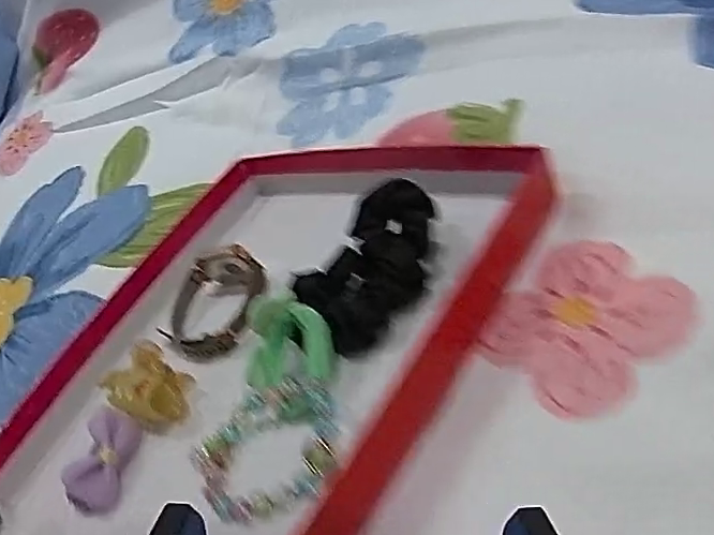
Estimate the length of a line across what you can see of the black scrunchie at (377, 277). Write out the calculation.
Real size ≈ 7.0 cm
Edge pixels: (325, 320), (433, 203)
Apparent size = √((433 − 325)² + (320 − 203)²) = 159 px
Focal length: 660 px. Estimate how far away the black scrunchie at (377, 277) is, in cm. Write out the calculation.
Depth = focal length × real size ÷ apparent size = 660 × 7.0 ÷ 159 = 29.1 cm
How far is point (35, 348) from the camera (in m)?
0.380
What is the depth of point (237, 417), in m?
0.277
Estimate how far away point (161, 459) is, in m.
0.285
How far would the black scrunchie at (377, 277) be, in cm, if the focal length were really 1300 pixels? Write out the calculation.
Depth = focal length × real size ÷ apparent size = 1300 × 7.0 ÷ 159 = 57.2 cm
